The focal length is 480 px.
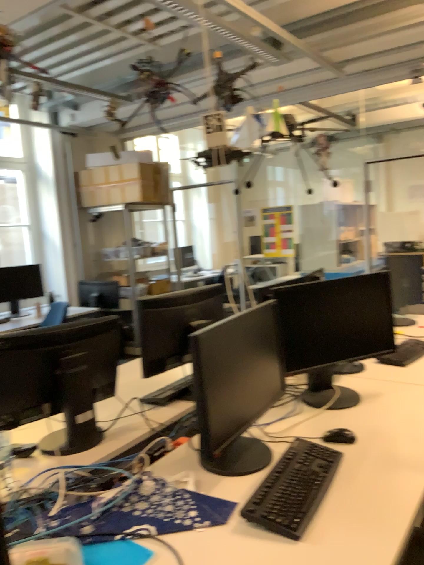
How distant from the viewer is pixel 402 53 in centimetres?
383

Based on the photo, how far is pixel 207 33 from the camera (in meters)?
3.32

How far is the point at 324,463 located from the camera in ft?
4.81

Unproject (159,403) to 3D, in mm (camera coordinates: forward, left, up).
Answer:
(2117, 240, -548)

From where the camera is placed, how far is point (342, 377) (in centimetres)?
228

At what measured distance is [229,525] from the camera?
3.99 ft

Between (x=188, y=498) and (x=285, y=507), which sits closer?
(x=285, y=507)

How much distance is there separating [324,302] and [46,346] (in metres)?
1.10

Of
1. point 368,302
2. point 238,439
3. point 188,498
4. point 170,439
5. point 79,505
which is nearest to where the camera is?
point 79,505

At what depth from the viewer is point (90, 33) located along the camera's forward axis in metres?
3.80

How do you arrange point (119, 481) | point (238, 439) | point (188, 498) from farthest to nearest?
point (238, 439) > point (119, 481) > point (188, 498)

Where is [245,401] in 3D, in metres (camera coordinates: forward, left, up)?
(1.54, -0.10, -0.39)

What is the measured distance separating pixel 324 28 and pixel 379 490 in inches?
139

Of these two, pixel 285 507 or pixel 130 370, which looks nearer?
pixel 285 507

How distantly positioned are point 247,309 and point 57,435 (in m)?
0.98

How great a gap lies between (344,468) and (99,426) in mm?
975

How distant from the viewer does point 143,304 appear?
2.07 metres

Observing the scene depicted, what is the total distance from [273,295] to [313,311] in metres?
0.20

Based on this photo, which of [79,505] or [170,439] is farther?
[170,439]

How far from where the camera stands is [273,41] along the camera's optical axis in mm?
3791

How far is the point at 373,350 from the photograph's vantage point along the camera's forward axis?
2.07 m

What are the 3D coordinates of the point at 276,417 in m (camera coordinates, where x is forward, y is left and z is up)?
(1.87, -0.25, -0.53)

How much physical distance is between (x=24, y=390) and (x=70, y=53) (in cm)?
348
